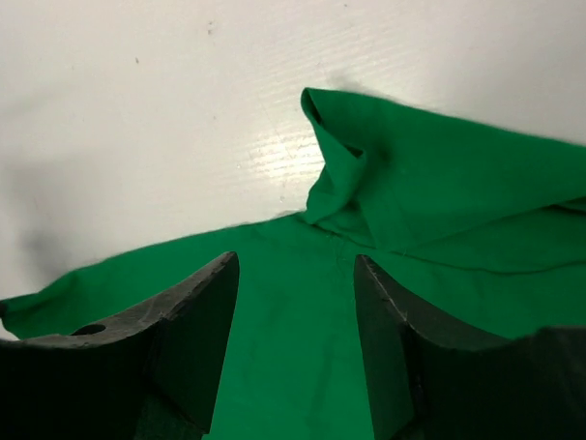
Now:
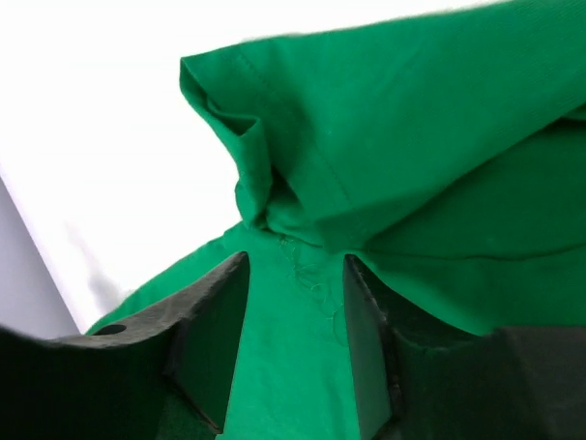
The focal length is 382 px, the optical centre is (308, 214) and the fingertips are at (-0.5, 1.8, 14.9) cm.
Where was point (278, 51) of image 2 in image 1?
[381, 109]
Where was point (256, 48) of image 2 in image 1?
[364, 100]
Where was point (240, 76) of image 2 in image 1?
[347, 115]
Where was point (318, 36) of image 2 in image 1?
[415, 110]
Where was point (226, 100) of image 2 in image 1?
[333, 127]
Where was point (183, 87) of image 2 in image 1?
[305, 108]
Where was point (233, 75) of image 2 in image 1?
[342, 113]
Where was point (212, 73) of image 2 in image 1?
[327, 106]
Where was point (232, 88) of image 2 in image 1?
[339, 121]
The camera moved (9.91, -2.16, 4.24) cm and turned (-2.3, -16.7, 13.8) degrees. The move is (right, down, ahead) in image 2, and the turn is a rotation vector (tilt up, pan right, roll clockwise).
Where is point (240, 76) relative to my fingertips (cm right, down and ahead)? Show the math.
Same point in image 1: (347, 115)
Lens distortion: small
With the camera's turn undone = (347, 115) rotated by (2.3, 16.7, -13.8) degrees = (437, 70)
Parallax in x = 437 - 240 = 197 px
Pixels from centre = 437 - 308 = 129 px
Depth = (focal length · move right - pixels from centre · move ahead) / parallax = (382 · 9.91 - 129 · 4.24) / 197 = (3785.62 - 546.96) / 197 = 3238.66 / 197 = 16.4 cm
Right of the camera = (x - centre x) · depth / focal length = (240 - 308) · 16.4 / 382 = -2.9 cm
Down from the camera = (y - centre y) · depth / focal length = (76 - 214) · 16.4 / 382 = -5.9 cm
Offset = (right, down, depth) - fingertips = (-2.9, -5.9, 16.4) - (-0.5, 1.8, 14.9) = (-2.4, -7.7, 1.5) cm
Is that point where the fingertips would close? no
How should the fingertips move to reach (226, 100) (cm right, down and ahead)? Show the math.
Same point in image 1: (333, 127)
Lens distortion: small
With the camera's turn undone = (333, 127) rotated by (2.3, 16.7, -13.8) degrees = (424, 88)
Parallax in x = 424 - 226 = 198 px
Pixels from centre = 424 - 308 = 116 px
Depth = (focal length · move right - pixels from centre · move ahead) / parallax = (382 · 9.91 - 116 · 4.24) / 198 = (3785.62 - 491.84) / 198 = 3293.78 / 198 = 16.6 cm
Right of the camera = (x - centre x) · depth / focal length = (226 - 308) · 16.6 / 382 = -3.6 cm
Down from the camera = (y - centre y) · depth / focal length = (100 - 214) · 16.6 / 382 = -5.0 cm
Offset = (right, down, depth) - fingertips = (-3.6, -5.0, 16.6) - (-0.5, 1.8, 14.9) = (-3.1, -6.8, 1.7) cm
Is that point where the fingertips would close? no
